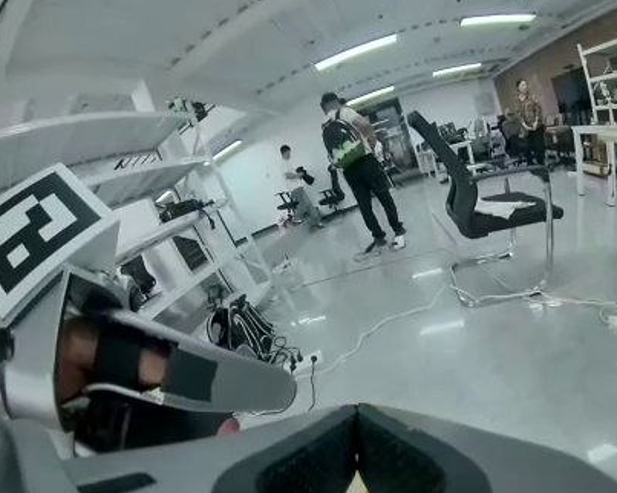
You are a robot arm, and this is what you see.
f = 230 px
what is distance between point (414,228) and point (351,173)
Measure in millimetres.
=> 902 mm
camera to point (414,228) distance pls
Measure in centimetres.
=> 239.6 cm
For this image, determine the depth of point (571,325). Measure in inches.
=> 20.9 in
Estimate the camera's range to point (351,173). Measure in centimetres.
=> 237.4 cm
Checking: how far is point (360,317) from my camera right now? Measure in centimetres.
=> 132.1 cm
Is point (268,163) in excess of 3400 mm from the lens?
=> yep
